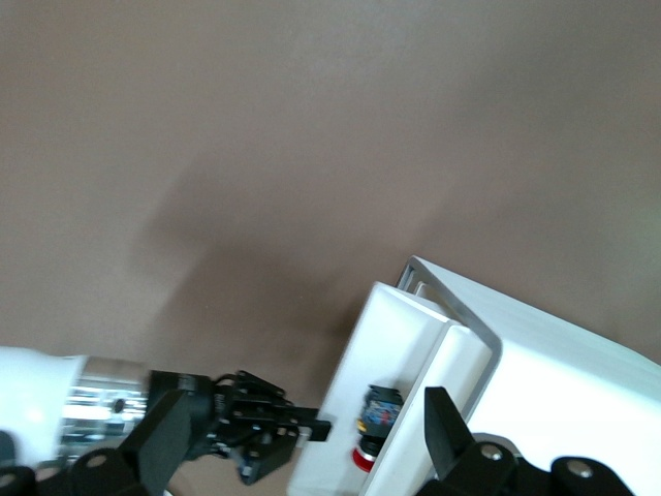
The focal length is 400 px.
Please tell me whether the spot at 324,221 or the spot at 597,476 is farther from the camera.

The spot at 324,221 is deeper.

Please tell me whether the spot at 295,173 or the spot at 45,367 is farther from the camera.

The spot at 295,173 is deeper.

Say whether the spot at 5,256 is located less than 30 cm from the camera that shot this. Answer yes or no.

no

